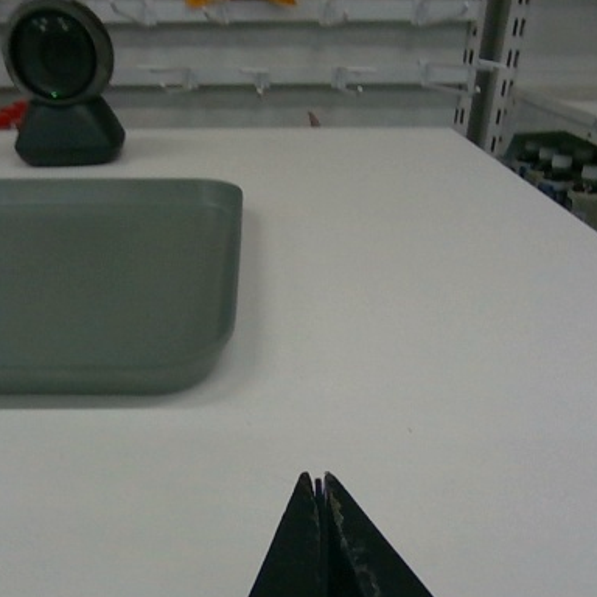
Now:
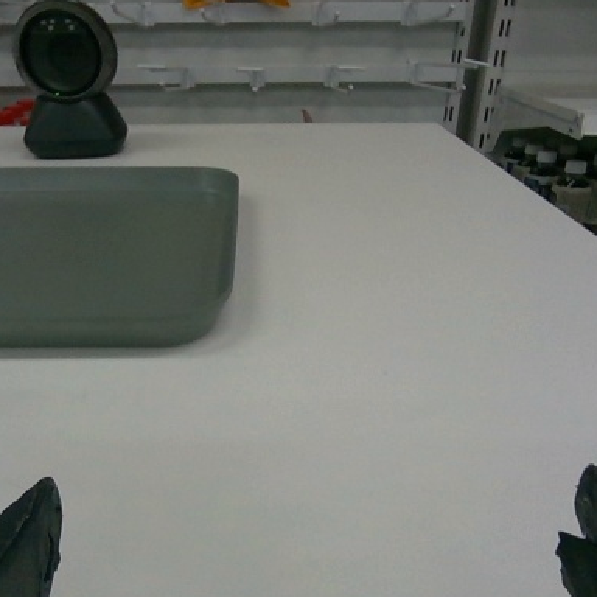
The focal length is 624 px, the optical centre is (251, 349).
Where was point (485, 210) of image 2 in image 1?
[510, 227]
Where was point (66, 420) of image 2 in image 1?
[40, 492]
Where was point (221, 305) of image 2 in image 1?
[223, 347]
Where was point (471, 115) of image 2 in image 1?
[483, 117]
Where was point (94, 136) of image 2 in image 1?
[89, 142]
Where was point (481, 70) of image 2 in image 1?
[494, 72]
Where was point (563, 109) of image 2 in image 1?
[581, 113]
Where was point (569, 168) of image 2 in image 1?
[586, 174]
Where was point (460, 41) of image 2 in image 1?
[472, 40]
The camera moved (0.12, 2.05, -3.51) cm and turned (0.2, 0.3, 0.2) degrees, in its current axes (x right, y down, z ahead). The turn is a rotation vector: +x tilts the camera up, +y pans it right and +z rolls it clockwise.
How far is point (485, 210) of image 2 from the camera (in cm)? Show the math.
Same point in image 1: (510, 227)
Lens distortion: small
With the camera's turn undone = (510, 227) rotated by (-0.2, -0.3, -0.2) degrees = (506, 229)
Disparity in x = 506 - 485 = 21 px
Pixels from centre = 506 - 251 = 255 px
Depth = (focal length * move right - pixels from centre * move ahead) / disparity = (624 * 0.12 - 255 * (-3.51)) / 21 = (74.88 - (-895.05)) / 21 = 969.93 / 21 = 46.2 cm
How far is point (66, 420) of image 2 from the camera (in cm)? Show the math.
Same point in image 1: (40, 492)
Lens distortion: small
With the camera's turn undone = (40, 492) rotated by (-0.2, -0.3, -0.2) degrees = (37, 495)
Disparity in y = 495 - 420 = 75 px
Pixels from centre = 495 - 349 = 146 px
Depth = (focal length * move down - pixels from centre * move ahead) / disparity = (624 * 2.05 - 146 * (-3.51)) / 75 = (1279.2 - (-512.46)) / 75 = 1791.66 / 75 = 23.9 cm
